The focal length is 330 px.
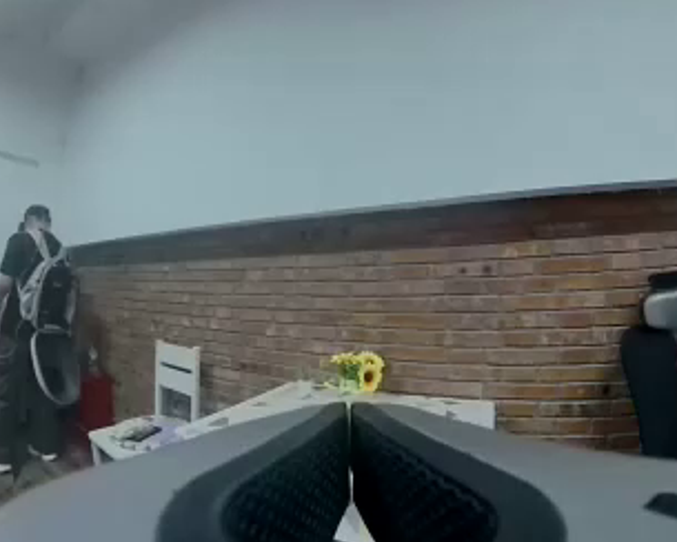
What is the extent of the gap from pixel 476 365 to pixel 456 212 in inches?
21.32

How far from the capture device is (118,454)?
1.236 metres

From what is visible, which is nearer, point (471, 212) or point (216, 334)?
point (471, 212)

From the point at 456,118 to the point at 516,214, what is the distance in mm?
384

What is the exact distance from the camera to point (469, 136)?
98.2cm

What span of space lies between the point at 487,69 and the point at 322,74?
65.4 cm

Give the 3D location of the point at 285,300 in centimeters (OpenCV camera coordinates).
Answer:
(-23.1, 13.1, 144.0)

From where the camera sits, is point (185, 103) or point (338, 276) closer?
point (338, 276)

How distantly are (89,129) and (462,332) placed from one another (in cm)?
298.9

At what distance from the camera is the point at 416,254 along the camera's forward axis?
1198 millimetres

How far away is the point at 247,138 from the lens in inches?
55.20

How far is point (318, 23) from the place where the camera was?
1262 mm

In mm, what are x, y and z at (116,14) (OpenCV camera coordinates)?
(-1764, -1962, 1903)

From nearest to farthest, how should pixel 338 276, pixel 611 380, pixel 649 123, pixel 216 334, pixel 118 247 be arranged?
pixel 649 123
pixel 611 380
pixel 338 276
pixel 216 334
pixel 118 247

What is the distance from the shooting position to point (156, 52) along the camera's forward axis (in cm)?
185.4

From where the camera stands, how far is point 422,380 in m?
1.163

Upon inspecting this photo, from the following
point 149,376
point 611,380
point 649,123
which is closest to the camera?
point 649,123

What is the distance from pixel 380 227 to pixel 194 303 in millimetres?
1078

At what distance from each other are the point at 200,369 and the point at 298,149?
120.6 centimetres

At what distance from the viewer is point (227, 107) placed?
1476mm

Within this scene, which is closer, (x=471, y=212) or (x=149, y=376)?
(x=471, y=212)

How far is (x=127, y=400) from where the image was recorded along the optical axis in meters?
1.971

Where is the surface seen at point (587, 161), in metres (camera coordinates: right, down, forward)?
(0.745, -0.318, 0.823)
